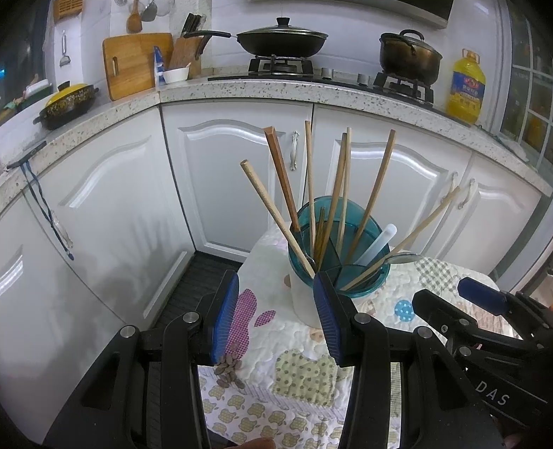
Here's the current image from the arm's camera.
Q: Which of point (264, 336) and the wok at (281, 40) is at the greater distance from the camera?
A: Comparing point (264, 336) with the wok at (281, 40), the object at greater depth is the wok at (281, 40).
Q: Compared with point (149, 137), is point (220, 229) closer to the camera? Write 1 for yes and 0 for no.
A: 0
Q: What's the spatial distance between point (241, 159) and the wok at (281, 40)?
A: Measured in 3D, the distance from point (241, 159) to the wok at (281, 40) is 0.410 m.
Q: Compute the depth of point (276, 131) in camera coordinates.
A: The z-distance from the camera to point (276, 131) is 0.499 m.
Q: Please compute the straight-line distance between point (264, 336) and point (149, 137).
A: The actual distance between point (264, 336) and point (149, 137) is close to 0.589 m.
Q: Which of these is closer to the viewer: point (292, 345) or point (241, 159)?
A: For point (292, 345) versus point (241, 159), closer to the camera is point (292, 345).
